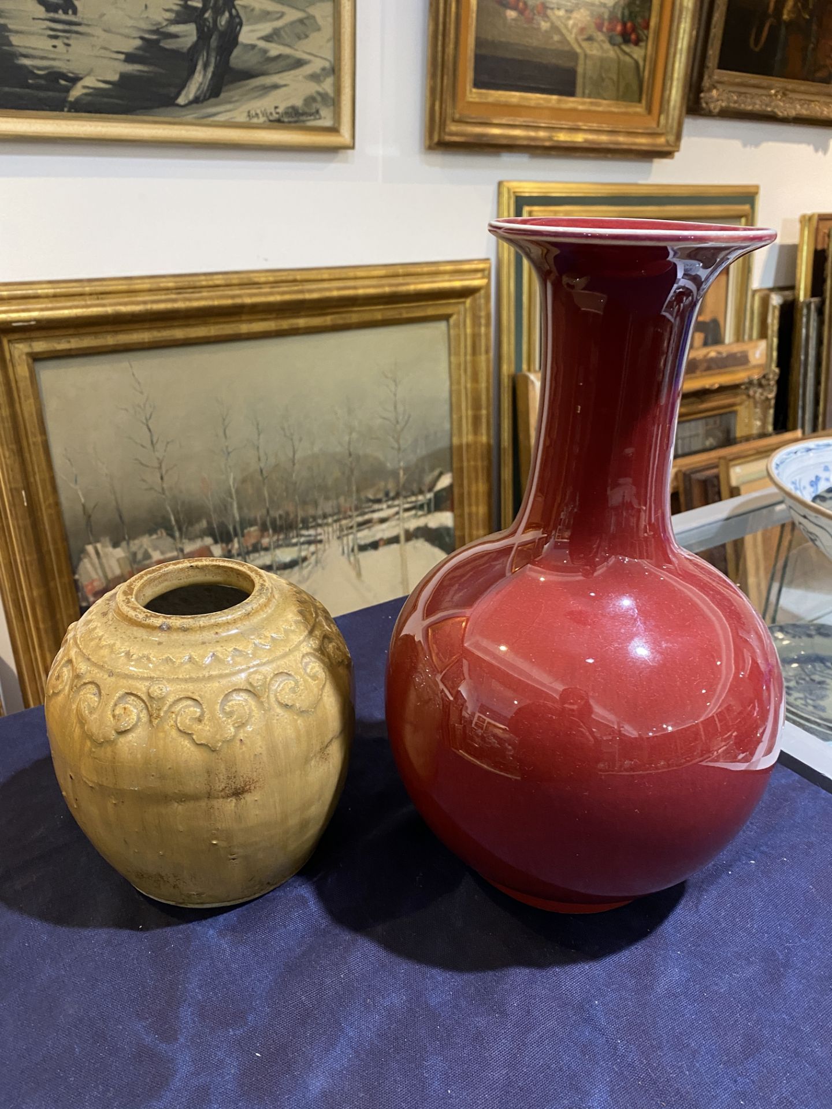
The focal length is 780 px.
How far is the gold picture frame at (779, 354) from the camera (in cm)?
154.2
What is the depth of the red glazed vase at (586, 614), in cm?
43.8
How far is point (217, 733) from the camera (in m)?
0.465
